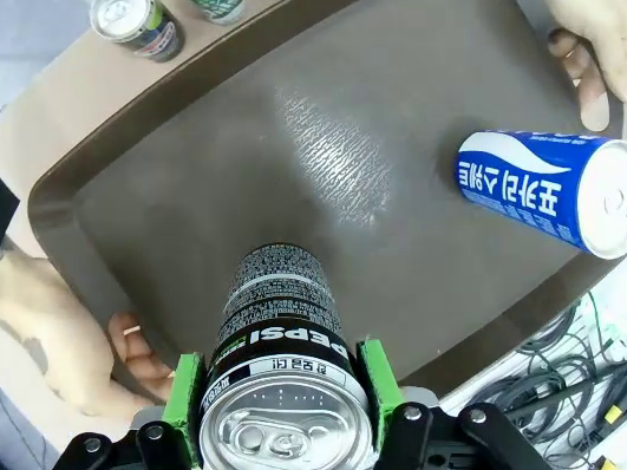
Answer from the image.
Pixel 566,11 has a depth from the camera of 7.7 inches.
The nearer to the camera, of pixel 248,331 and pixel 548,291, is pixel 248,331.
Measured point to point, pixel 32,1 and pixel 566,11 are 62.8 inches apart.
Taking depth into account, pixel 548,291 and pixel 248,331 are 10.2 inches apart.
Of pixel 373,112 and pixel 32,1, the one sitting further away is pixel 32,1.
From the camera's viewpoint, the closer of pixel 43,7 and pixel 420,106 is pixel 420,106.
The distance from pixel 420,106 to pixel 373,112 is 1.2 inches.
